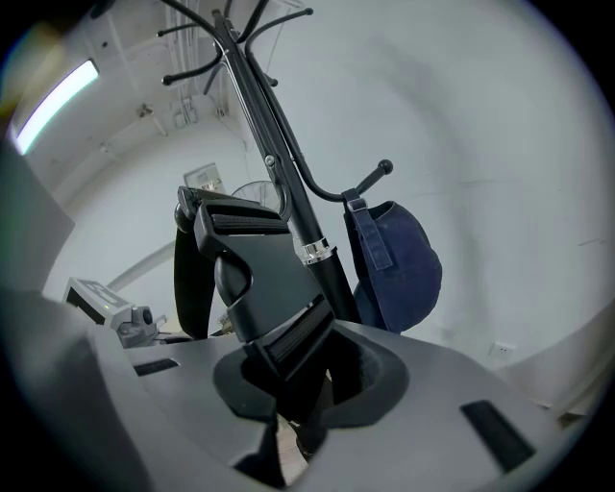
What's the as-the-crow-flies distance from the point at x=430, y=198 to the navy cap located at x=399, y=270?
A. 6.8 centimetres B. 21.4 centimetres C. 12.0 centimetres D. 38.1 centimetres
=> D
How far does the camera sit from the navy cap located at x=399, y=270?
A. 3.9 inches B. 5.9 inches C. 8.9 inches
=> B
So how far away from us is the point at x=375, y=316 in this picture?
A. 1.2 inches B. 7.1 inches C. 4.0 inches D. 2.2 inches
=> B
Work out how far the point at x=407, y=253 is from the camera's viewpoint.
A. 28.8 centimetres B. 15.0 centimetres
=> B
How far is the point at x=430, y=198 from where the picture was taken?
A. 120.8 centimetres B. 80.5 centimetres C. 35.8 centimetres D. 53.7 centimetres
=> C
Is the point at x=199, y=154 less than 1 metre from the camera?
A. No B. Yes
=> A
